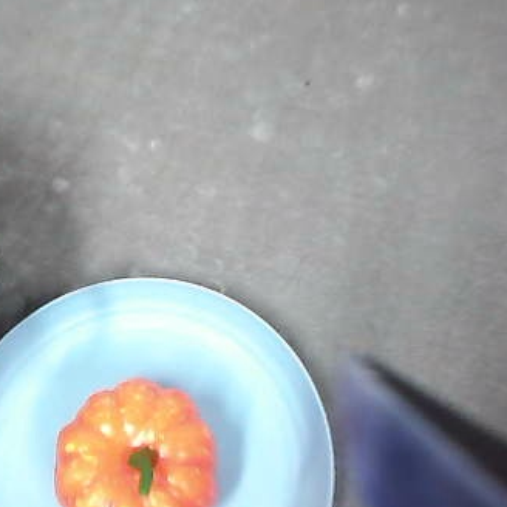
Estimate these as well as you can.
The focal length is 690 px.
<question>Considering only straight-line distance, is the orange pumpkin more than 10 in from the gripper's fingertips?</question>
<answer>No.</answer>
<question>How should the orange pumpkin at pixel (136, 461) be displaced, using the camera's left/right, up/down and forward/back directions, so that it sits where the blue plate at pixel (180, 334) is? (in inches) Use signs: + is right and up and forward.</question>
<answer>[0.8, 1.7, 3.5]</answer>
